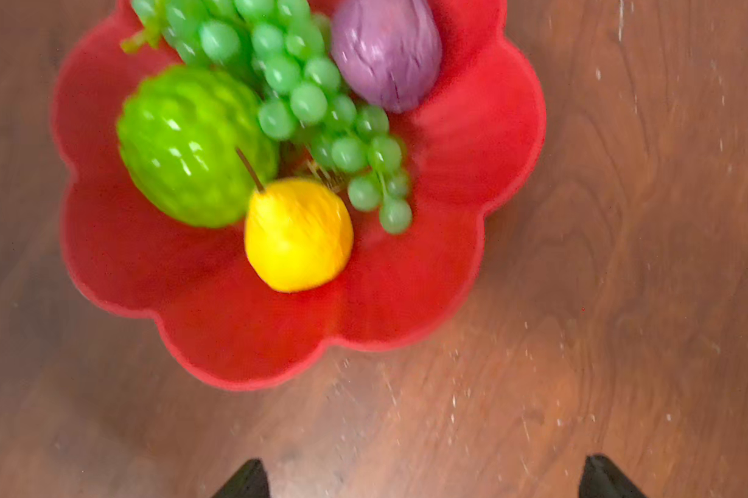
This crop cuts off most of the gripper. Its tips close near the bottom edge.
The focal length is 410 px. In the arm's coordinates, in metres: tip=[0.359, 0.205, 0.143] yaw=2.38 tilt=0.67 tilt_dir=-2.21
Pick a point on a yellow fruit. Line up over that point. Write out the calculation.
Yellow fruit: at (296, 219)
Where the gripper would land: (445, 396)
Gap right in the image ≈ -0.067 m
Gap up in the image ≈ 0.081 m
Image right, in the arm's axes = (cos(yaw), sin(yaw)) = (cos(2.38), sin(2.38)) = (-0.724, 0.690)
Image up, in the arm's axes = (-sin(yaw), cos(yaw)) = (-0.690, -0.724)
Move = gap right × image right + gap up × image up = -0.067 × (-0.724, 0.690) + 0.081 × (-0.690, -0.724) = (-0.007, -0.105) m
Goal = tip + move = (0.359, 0.205) + (-0.007, -0.105) = (0.352, 0.100) m
Length of the move = √((-0.007)² + (-0.105)²) = 0.105 m
Already lined up (within 0.02 m)? 0.105 ≥ 0.02, so no
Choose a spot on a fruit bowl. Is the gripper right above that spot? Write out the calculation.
Fruit bowl: at (158, 269)
Where the gripper would land: (445, 396)
Gap right in the image ≈ -0.151 m
Gap up in the image ≈ 0.064 m
Image right, in the arm's axes = (cos(yaw), sin(yaw)) = (cos(2.38), sin(2.38)) = (-0.724, 0.690)
Image up, in the arm's axes = (-sin(yaw), cos(yaw)) = (-0.690, -0.724)
Move = gap right × image right + gap up × image up = -0.151 × (-0.724, 0.690) + 0.064 × (-0.690, -0.724) = (0.065, -0.151) m
Goal = tip + move = (0.359, 0.205) + (0.065, -0.151) = (0.424, 0.054) m
Length of the move = √(0.065² + (-0.151)²) = 0.164 m
Lined up (within 0.02 m)? 0.164 ≥ 0.02, so no
